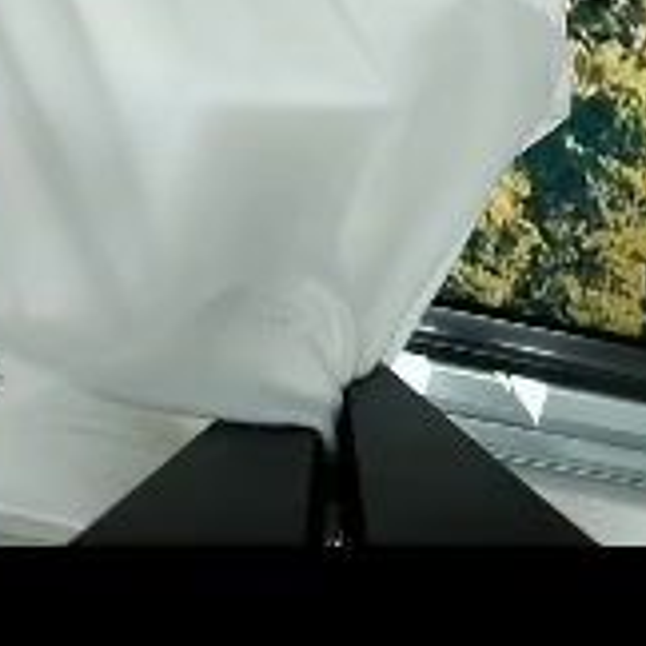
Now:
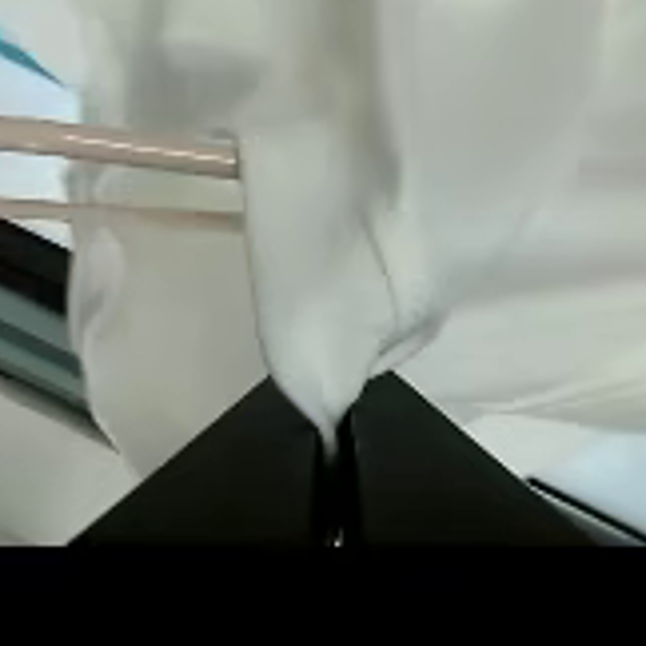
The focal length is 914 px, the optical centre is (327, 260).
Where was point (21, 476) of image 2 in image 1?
out of view
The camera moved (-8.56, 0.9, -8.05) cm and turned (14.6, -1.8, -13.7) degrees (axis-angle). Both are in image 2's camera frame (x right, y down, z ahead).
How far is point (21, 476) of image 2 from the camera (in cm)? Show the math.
In image 1: out of view, so can't triangulate
Depth ≈ 46.5 cm
